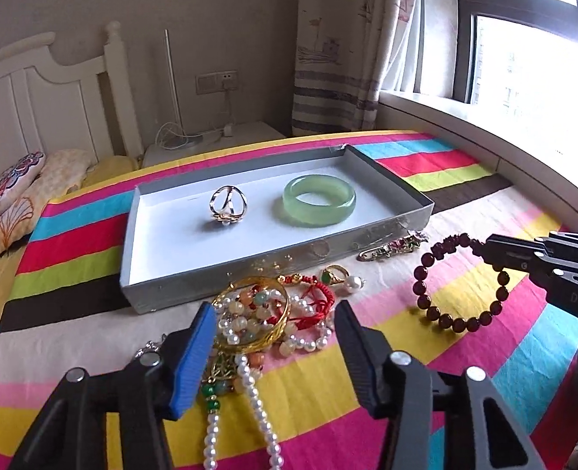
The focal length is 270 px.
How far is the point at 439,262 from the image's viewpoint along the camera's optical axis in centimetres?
22.7

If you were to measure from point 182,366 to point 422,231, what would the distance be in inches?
10.49

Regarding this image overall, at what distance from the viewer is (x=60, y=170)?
657mm

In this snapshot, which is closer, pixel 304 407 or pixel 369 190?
pixel 304 407

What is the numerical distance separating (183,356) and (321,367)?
108 mm

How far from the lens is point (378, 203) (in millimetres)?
301

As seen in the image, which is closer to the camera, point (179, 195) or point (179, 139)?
point (179, 195)

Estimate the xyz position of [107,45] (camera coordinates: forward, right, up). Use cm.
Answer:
(62.5, -64.6, 70.0)

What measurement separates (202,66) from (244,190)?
2.932 ft

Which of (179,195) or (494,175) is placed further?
(494,175)

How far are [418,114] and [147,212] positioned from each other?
2.124 ft

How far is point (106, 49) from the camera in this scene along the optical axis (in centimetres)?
63.0

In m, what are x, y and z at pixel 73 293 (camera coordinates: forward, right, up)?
(0.193, -0.206, -0.055)

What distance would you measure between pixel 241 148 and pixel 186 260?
0.906 ft

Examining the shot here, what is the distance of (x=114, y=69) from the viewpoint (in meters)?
0.698

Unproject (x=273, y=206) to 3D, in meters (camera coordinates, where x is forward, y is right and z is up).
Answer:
(0.293, -0.017, 0.031)

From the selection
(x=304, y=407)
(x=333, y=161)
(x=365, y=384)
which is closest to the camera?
(x=365, y=384)

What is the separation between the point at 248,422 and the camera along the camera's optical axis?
0.414ft

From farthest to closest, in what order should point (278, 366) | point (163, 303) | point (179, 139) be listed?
point (179, 139) > point (163, 303) > point (278, 366)

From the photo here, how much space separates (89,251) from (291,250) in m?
0.228

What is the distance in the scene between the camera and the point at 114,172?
0.768 m

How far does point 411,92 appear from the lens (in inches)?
29.24

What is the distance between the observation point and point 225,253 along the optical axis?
23.5cm
